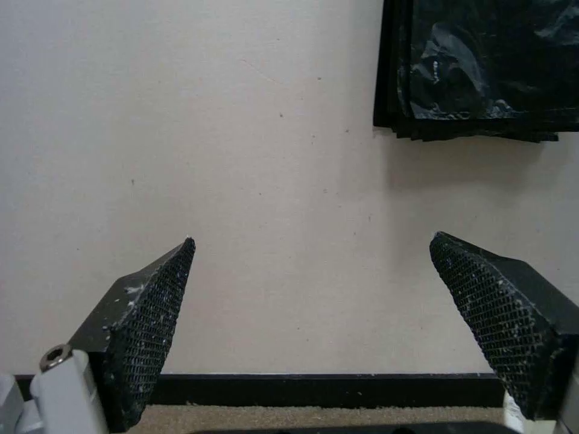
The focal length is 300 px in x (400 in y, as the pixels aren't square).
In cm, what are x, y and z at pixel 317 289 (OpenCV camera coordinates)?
(5.8, 10.0, 57.6)

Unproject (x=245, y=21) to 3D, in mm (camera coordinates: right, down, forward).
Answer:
(-66, -231, 450)

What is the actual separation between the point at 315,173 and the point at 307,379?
35.9cm

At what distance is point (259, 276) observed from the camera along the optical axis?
1.896 feet

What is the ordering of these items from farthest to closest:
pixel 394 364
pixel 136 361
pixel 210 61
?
pixel 394 364, pixel 210 61, pixel 136 361

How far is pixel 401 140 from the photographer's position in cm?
47.5

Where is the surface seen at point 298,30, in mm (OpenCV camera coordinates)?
(17, -218, 446)

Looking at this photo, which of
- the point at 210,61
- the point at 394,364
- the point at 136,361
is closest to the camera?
the point at 136,361

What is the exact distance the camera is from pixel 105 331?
7.9 cm

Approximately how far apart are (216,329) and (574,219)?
67.1 centimetres

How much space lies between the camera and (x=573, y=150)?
0.456 meters

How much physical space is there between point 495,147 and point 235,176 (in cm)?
42.9

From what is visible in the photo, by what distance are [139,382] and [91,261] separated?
2.052 ft

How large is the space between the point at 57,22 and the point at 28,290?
0.435 m

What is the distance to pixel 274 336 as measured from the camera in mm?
622

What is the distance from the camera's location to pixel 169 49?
1.544ft

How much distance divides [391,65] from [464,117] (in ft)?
0.352

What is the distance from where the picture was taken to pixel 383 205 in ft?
1.673

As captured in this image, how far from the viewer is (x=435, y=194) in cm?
49.6

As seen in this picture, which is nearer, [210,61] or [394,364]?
[210,61]

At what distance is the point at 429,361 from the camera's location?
2.013 feet

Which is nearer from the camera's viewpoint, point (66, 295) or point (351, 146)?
point (351, 146)
